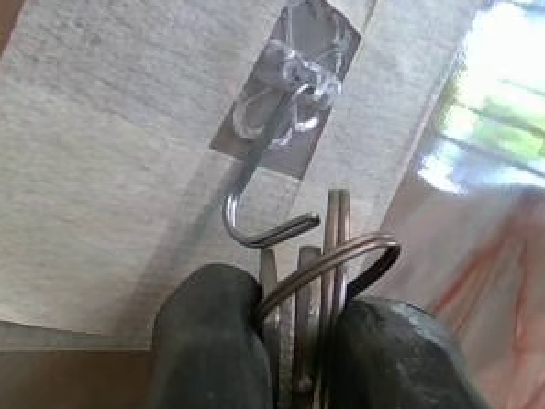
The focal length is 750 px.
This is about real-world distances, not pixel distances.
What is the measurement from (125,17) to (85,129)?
0.013m

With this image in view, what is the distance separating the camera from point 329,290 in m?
0.095

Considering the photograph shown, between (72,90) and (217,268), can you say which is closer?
(72,90)

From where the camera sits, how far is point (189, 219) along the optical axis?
0.345 ft

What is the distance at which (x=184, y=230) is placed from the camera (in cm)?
10.5

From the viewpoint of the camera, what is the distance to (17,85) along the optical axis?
0.256ft

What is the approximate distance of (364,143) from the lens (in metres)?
0.129

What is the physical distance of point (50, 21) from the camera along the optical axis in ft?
0.256

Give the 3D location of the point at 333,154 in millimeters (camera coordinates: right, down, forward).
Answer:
(10, -8, 125)

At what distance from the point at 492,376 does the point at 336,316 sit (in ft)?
0.651

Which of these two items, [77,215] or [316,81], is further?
[316,81]

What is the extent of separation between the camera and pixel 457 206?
171mm

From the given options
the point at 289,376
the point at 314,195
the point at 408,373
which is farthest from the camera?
the point at 314,195

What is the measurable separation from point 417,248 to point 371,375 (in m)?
0.096

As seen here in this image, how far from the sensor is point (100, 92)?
86 millimetres

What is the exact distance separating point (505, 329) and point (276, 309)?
0.587 feet

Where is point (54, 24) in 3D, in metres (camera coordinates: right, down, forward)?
(-0.023, -0.019, 0.078)

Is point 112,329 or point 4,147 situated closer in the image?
point 4,147

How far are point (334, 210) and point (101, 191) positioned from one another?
0.033 meters

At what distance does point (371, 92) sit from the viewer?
124 millimetres

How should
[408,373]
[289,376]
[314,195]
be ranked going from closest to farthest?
1. [408,373]
2. [289,376]
3. [314,195]

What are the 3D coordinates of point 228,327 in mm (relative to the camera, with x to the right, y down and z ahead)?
(-5, 14, 83)
